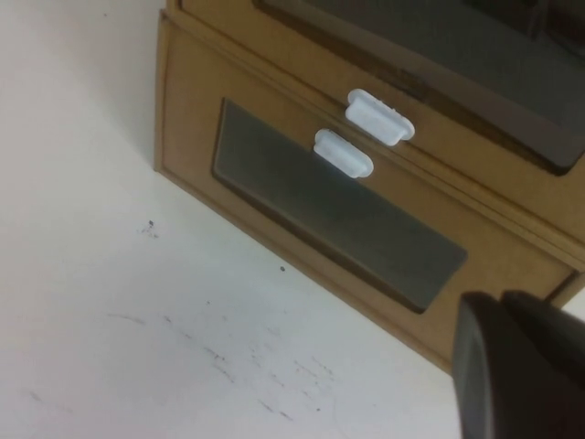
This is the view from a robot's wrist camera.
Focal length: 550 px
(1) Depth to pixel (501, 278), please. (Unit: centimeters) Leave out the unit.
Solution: 30.8
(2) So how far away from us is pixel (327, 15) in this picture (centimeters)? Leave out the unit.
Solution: 28.0
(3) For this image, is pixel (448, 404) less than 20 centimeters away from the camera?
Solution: No.
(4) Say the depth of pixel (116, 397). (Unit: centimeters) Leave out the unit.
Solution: 33.5
